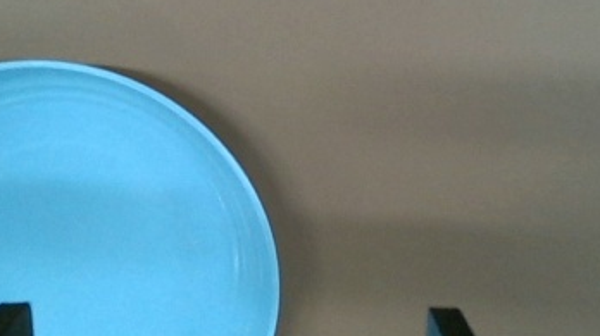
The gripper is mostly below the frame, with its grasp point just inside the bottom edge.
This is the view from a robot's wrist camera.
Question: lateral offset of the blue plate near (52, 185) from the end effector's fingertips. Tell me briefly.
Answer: About 9.0 centimeters to the left, I think.

